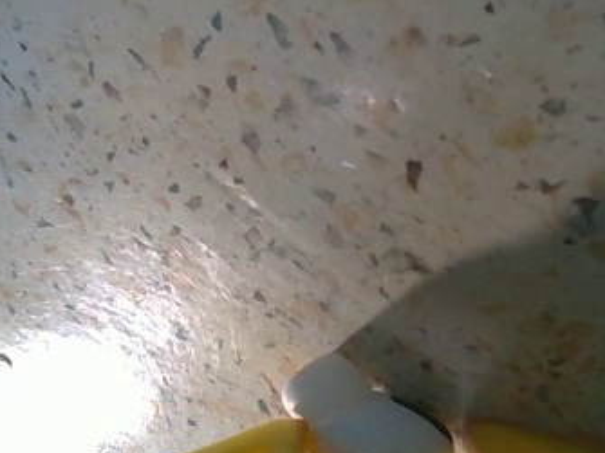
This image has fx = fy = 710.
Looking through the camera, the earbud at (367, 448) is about 88 mm away.
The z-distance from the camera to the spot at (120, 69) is 87 mm.
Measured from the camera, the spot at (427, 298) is 82 mm away.
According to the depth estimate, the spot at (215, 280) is 100 mm from the camera.
